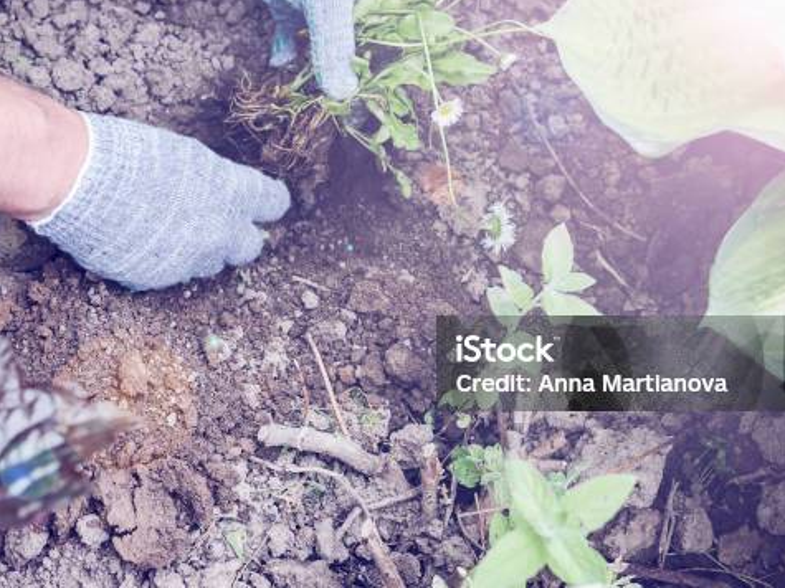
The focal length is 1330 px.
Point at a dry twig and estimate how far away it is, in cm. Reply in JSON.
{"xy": [321, 446], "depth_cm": 78.3}
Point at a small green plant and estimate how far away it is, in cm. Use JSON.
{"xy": [529, 303], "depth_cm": 75.4}
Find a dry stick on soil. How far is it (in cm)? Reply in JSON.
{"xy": [570, 179], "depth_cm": 87.0}
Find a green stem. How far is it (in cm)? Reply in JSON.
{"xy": [437, 106], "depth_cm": 79.8}
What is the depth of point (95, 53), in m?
0.845
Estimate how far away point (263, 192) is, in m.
0.843
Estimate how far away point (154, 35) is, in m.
0.854
